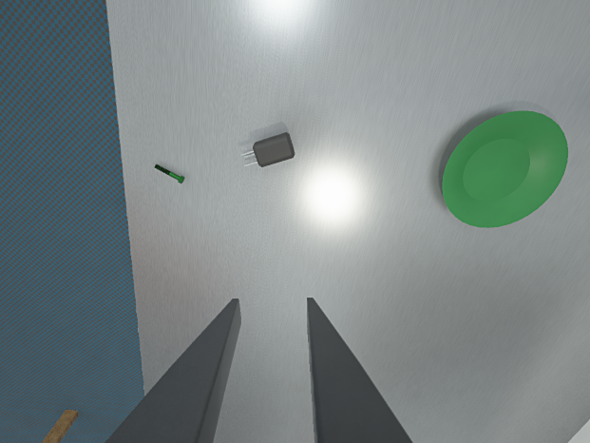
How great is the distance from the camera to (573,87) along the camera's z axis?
31.5 centimetres

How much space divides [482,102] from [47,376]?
250.7 cm

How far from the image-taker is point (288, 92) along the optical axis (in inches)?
12.61

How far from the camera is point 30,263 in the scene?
139.6cm

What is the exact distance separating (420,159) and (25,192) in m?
1.62

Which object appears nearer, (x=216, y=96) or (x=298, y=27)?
(x=298, y=27)

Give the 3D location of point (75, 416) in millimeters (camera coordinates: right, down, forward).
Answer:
(-1453, 1294, 1845)

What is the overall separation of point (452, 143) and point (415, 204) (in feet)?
0.28

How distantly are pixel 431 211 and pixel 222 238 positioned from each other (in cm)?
28.6

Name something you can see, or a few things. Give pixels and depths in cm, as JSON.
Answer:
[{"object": "plug", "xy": [272, 150], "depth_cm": 31.9}, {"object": "bolt", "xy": [170, 173], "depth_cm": 35.2}, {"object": "plate", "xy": [504, 169], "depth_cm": 34.9}]

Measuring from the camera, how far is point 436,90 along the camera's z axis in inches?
12.52

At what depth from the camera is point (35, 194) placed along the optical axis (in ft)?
4.09

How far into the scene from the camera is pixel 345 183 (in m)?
0.36

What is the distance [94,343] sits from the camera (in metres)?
1.61

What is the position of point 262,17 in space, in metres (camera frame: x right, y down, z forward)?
(-0.033, -0.210, 0.292)

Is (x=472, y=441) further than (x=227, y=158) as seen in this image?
Yes

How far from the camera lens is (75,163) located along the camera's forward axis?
1.19 metres

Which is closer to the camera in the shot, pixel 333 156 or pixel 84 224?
pixel 333 156
